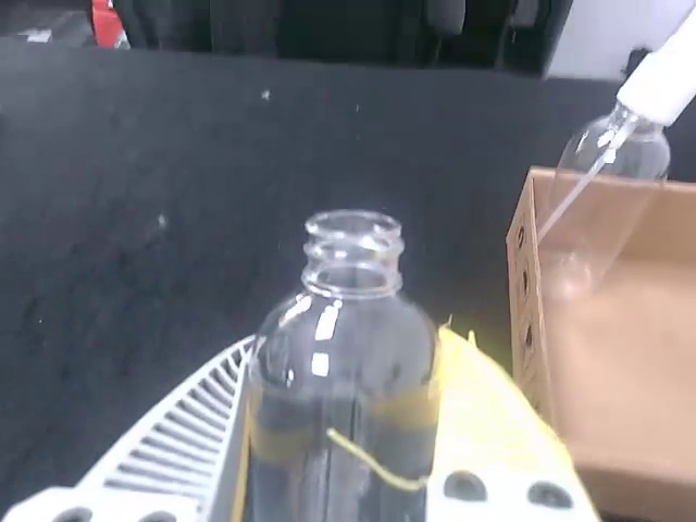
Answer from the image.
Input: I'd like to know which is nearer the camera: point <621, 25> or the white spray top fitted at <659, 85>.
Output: the white spray top fitted at <659, 85>
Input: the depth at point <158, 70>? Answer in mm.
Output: 445 mm
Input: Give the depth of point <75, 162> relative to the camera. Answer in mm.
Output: 357 mm
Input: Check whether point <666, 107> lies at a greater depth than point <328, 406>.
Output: yes
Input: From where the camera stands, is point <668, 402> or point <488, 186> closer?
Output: point <668, 402>
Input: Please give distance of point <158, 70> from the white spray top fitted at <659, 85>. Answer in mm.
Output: 395 mm
